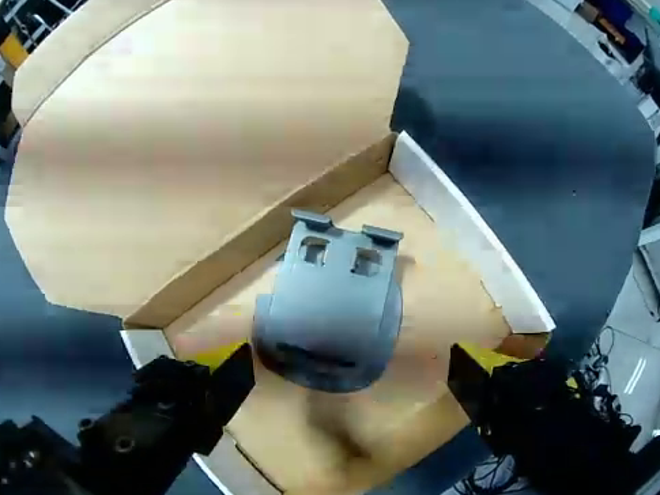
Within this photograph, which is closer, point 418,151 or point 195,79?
point 195,79

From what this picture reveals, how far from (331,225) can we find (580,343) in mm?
201

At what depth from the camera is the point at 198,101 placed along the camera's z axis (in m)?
0.11

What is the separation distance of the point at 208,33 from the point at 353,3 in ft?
0.26

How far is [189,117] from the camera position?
0.363 ft

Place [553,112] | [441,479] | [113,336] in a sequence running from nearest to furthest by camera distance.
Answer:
[441,479] → [113,336] → [553,112]

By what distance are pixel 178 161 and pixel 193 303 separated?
0.09 meters

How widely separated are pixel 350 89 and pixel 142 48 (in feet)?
0.37

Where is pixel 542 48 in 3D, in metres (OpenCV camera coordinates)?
(0.257, -0.249, 0.216)

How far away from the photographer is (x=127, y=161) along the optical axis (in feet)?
0.35

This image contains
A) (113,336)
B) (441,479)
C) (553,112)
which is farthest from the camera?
(553,112)

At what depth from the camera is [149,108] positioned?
0.337 ft

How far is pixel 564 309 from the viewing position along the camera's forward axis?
0.494 feet

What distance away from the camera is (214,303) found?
0.523 ft

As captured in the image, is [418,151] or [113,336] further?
[113,336]

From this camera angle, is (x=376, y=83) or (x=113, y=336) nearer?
(x=376, y=83)

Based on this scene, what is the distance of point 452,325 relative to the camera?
15.1 centimetres

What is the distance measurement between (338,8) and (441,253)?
153mm

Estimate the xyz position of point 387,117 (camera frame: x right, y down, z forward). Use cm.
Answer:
(3.0, -6.9, 14.0)

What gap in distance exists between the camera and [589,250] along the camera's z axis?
158 mm

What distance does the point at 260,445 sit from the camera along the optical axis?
140 mm

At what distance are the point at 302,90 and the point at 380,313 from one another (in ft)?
0.38

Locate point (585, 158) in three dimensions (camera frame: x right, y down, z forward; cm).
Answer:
(23.5, -8.3, 17.7)
